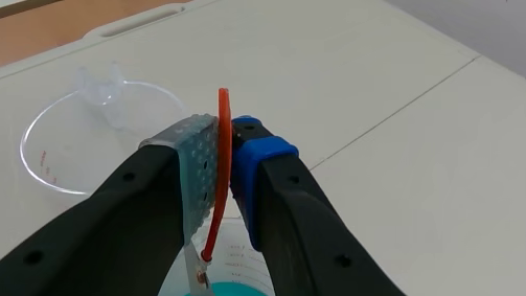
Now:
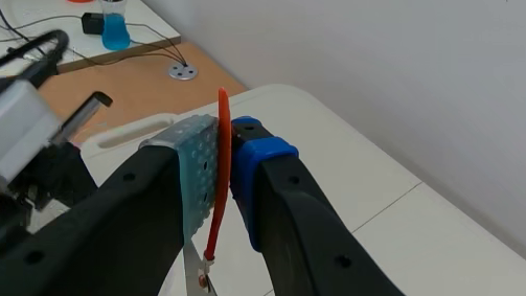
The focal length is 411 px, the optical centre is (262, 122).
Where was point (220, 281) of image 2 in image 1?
hidden
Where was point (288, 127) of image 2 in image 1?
[316, 7]
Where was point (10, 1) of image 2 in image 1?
out of view
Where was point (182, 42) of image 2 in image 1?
out of view
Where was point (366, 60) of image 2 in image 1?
out of view
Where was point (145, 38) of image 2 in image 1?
out of view
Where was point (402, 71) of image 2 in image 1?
out of view
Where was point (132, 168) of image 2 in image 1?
on the gripper
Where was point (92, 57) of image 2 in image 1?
out of view
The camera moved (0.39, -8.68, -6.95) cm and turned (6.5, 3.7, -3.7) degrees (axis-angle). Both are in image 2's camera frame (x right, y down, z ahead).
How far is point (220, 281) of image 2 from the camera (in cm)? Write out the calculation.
Same point in image 1: hidden, so can't triangulate
Estimated depth ≈ 40.1 cm
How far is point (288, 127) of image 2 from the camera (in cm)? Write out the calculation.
Same point in image 1: (316, 7)
Lens distortion: small
Without the rotation = (316, 7) rotated by (-6.5, -3.7, 3.7) degrees = (294, 59)
Disparity in y = 59 - 127 = -68 px
Pixels from centre = 59 - 122 = -63 px
Depth = (focal length * move down - pixels from centre * move ahead) / disparity = (411 * (-8.68) - (-63) * (-6.95)) / (-68) = (-3567.48 - 437.85) / (-68) = -4005.33 / (-68) = 58.9 cm
